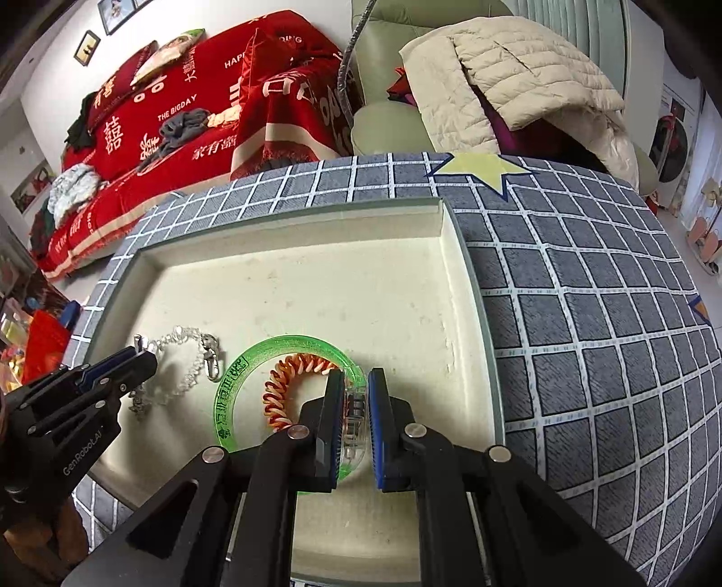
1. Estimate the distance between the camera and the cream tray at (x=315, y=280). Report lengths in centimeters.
~19.0 cm.
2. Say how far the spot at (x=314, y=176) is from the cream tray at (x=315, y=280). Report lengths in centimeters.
~15.2 cm.
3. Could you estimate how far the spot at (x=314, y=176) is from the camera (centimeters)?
~27.7 cm.
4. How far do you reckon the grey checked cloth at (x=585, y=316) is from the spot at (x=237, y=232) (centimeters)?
~26.6 cm.
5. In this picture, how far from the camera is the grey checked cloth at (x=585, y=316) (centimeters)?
~13.8 cm.
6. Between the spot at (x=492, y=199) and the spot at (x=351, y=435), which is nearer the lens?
The spot at (x=351, y=435).
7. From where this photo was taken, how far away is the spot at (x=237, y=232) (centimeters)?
~20.3 cm.
